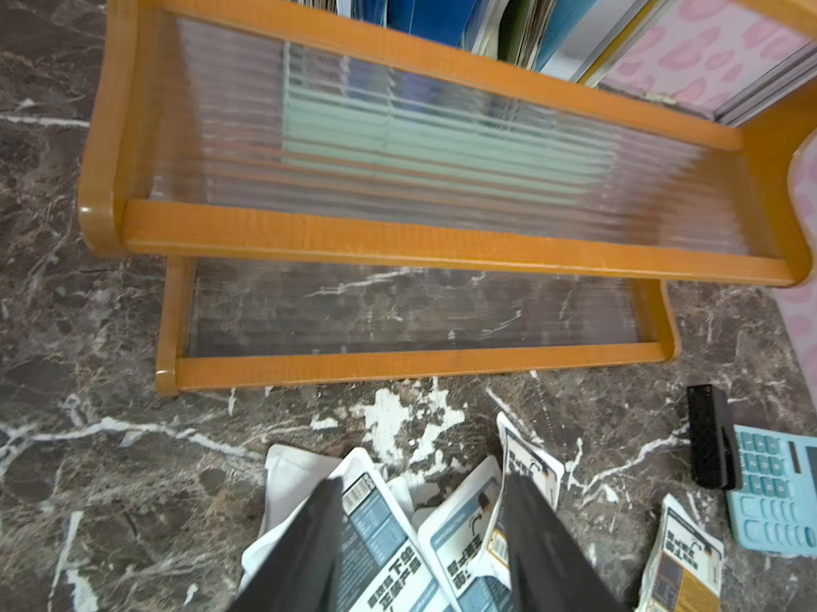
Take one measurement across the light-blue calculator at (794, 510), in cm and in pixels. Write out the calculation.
Physical span ≈ 13.1 cm
Opposite edges: (789, 555), (804, 436)
Apparent span = √((804 − 789)² + (555 − 436)²) = 120 px
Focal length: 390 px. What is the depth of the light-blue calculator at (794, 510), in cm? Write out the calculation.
Distance from the camera = focal length × physical span ÷ apparent span = 390 × 13.1 ÷ 120 = 42.6 cm
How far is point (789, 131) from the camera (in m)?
0.335
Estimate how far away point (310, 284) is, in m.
0.333
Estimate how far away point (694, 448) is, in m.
0.434
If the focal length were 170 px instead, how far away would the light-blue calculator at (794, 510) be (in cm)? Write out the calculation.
Distance from the camera = focal length × physical span ÷ apparent span = 170 × 13.1 ÷ 120 = 18.6 cm
